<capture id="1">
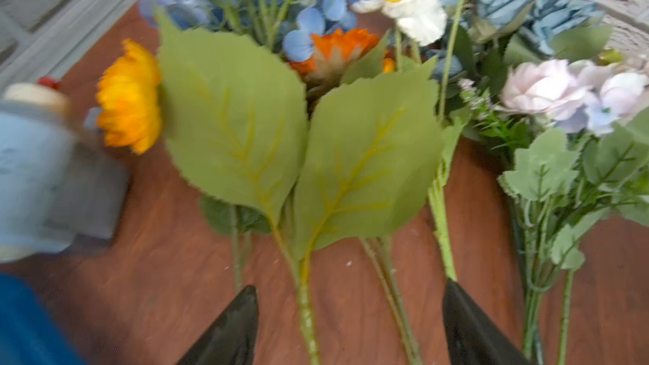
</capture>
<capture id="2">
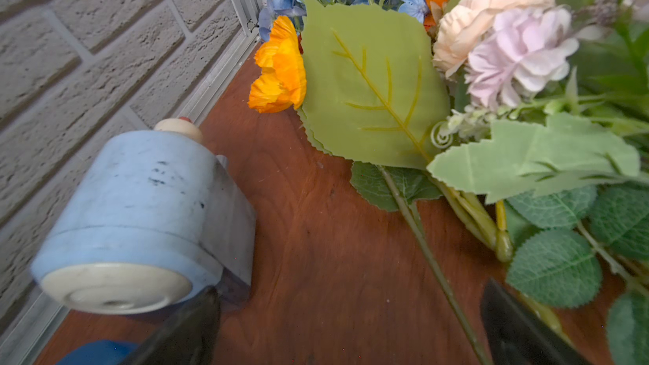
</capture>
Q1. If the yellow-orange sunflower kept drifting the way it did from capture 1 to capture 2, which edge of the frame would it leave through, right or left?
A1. Right.

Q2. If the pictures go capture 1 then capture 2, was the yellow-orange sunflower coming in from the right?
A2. No.

